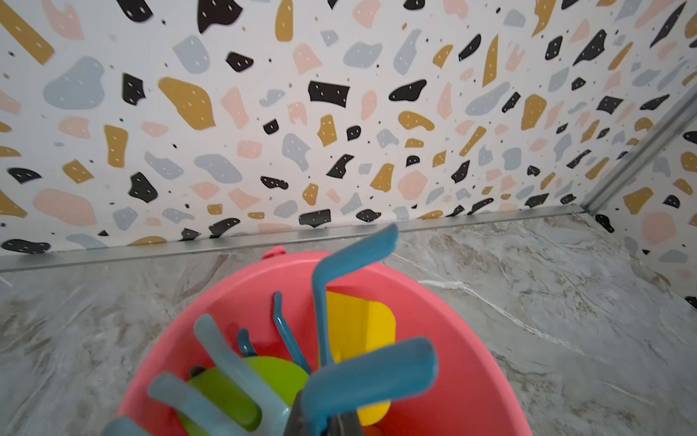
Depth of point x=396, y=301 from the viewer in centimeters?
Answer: 21.0 centimeters.
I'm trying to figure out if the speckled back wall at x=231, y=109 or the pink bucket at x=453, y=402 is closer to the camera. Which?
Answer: The pink bucket.
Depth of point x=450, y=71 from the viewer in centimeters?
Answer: 39.1 centimeters.
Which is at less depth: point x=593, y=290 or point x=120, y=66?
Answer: Point x=120, y=66.
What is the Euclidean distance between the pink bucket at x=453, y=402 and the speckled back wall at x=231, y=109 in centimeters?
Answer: 33.9 centimeters.
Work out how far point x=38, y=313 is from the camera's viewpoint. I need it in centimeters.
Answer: 29.1 centimeters.
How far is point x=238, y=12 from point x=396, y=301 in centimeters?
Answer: 28.4 centimeters.
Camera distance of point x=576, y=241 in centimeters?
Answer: 58.5 centimeters.
